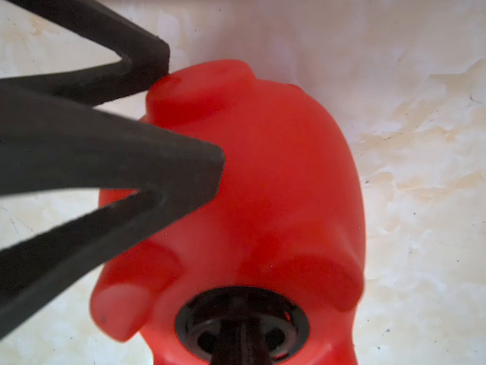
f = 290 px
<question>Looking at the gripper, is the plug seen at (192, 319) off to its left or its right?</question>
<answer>I'd say left.</answer>
